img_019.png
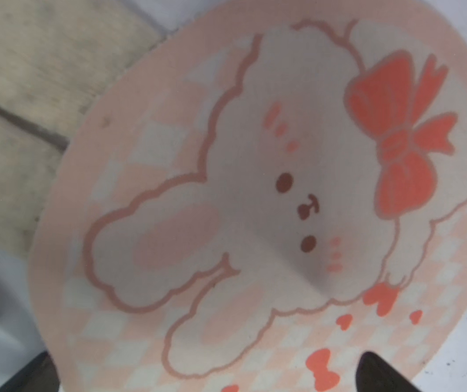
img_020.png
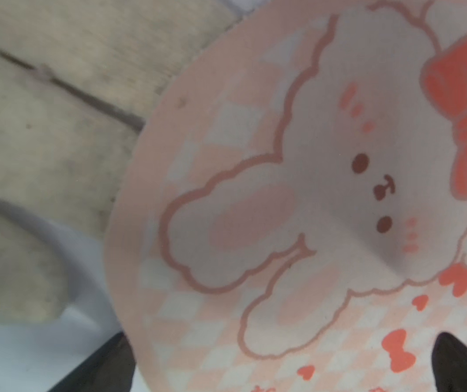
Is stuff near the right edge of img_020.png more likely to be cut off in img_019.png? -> No
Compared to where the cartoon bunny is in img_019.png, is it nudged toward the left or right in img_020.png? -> Right
